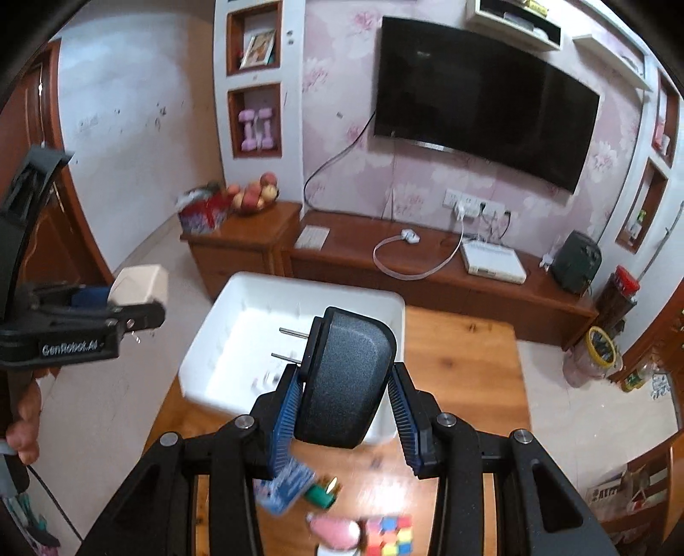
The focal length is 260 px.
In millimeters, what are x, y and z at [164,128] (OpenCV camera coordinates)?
(-1500, -1438, 1427)

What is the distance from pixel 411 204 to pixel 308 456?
4.012 ft

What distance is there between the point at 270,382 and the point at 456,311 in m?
1.019

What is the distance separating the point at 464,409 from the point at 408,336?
0.169m

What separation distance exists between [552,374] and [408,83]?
1.593 m

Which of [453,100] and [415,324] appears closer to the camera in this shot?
[415,324]

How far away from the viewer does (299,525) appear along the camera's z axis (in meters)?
0.249

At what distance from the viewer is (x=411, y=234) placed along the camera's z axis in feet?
3.976

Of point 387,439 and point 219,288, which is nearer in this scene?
point 387,439

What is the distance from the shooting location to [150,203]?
5.284ft

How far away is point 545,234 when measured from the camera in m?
1.129

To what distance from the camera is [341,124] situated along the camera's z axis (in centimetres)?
101.2

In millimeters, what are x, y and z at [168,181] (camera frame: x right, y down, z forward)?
(-1536, -1050, 1728)

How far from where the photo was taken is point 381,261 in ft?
3.544

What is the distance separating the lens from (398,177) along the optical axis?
115.2cm

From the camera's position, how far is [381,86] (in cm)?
80.2

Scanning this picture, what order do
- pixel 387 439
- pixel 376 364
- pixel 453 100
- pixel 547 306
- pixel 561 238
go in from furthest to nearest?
pixel 561 238
pixel 547 306
pixel 453 100
pixel 387 439
pixel 376 364

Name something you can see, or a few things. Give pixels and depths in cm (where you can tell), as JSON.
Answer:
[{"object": "colour cube", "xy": [391, 535]}, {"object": "green plug", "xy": [322, 495], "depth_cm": 25.5}, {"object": "bin", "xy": [384, 308], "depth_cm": 44.4}, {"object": "black plug adapter", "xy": [346, 381], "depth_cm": 9.8}]
